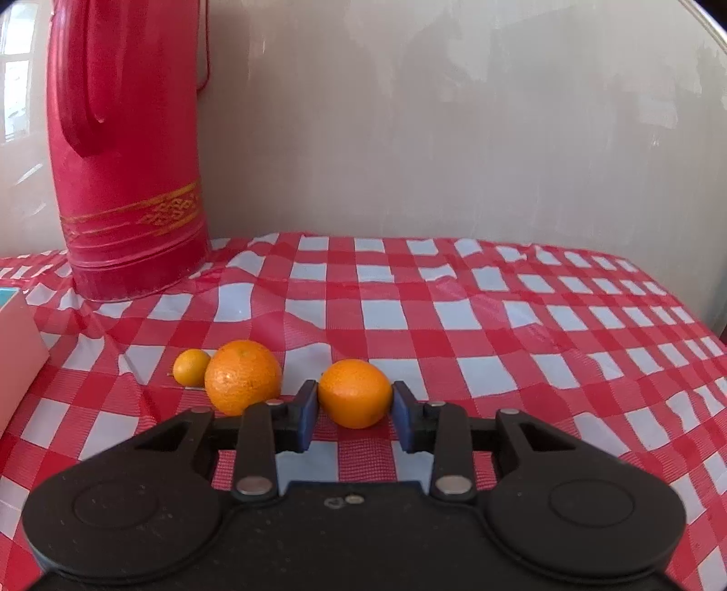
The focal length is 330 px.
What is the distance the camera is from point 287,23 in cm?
24.6

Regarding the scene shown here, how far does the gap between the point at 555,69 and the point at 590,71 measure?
6.2cm

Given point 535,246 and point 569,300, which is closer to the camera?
point 569,300

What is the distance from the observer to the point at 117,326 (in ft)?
0.672

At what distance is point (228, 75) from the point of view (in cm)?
27.0

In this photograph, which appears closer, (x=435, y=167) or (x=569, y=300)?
(x=569, y=300)

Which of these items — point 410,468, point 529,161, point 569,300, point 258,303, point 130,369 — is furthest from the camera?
point 529,161

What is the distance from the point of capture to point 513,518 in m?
0.044

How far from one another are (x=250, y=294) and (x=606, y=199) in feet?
1.551

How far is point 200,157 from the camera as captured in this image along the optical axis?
0.314 metres

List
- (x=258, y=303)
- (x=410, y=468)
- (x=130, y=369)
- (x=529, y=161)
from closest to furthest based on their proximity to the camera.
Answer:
1. (x=410, y=468)
2. (x=130, y=369)
3. (x=258, y=303)
4. (x=529, y=161)

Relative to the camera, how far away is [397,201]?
36.2 cm

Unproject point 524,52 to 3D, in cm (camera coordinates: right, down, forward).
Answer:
(19.1, -29.2, 26.5)

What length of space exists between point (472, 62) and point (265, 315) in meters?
0.332

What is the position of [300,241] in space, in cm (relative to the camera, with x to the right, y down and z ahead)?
(-5.6, -6.9, 33.6)

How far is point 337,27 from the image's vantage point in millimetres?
253

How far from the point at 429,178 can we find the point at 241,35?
26.1cm

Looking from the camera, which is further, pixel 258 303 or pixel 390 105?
pixel 390 105

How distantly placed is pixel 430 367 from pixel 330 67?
298mm

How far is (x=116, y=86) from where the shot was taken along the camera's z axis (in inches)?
5.82

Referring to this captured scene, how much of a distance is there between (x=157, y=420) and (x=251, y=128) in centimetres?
29.3

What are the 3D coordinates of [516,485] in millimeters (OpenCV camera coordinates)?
(31, 34, 53)

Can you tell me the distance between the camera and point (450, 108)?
12.07 inches
